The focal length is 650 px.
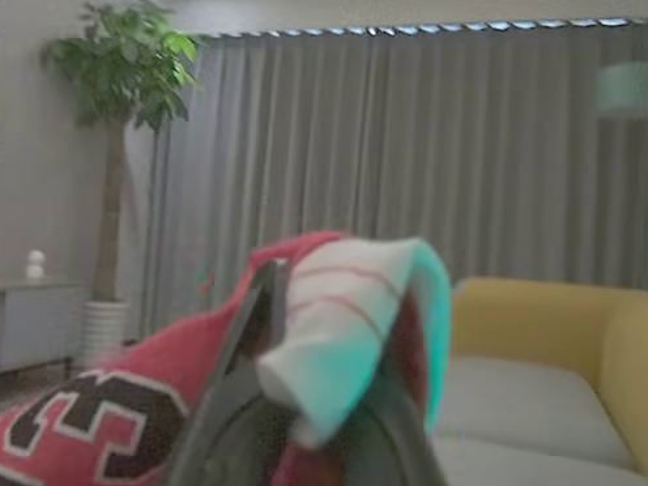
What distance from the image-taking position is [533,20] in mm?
3416

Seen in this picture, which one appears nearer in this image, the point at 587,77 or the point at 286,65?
the point at 587,77

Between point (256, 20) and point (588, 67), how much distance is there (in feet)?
6.25

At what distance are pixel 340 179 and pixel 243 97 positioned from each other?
806 mm

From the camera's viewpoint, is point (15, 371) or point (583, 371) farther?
point (15, 371)

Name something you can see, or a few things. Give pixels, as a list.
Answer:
- white striped band (365,291)

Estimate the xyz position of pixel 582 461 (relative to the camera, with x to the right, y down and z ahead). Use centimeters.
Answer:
(53.7, 45.7, 137.1)

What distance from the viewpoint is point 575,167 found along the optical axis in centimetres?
337.6

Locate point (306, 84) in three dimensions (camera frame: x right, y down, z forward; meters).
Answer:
(-0.106, -0.941, 3.793)

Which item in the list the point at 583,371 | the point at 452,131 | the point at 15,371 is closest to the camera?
the point at 583,371

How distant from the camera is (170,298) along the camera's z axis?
397.2 centimetres

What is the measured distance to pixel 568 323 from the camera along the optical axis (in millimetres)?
2549

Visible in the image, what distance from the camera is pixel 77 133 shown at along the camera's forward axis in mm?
3393

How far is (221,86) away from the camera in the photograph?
3.94 metres

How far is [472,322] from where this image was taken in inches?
107.22

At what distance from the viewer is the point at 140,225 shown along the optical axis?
4.02 metres

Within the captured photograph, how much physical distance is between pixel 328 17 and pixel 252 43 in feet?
1.64

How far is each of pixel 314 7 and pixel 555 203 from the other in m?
1.77
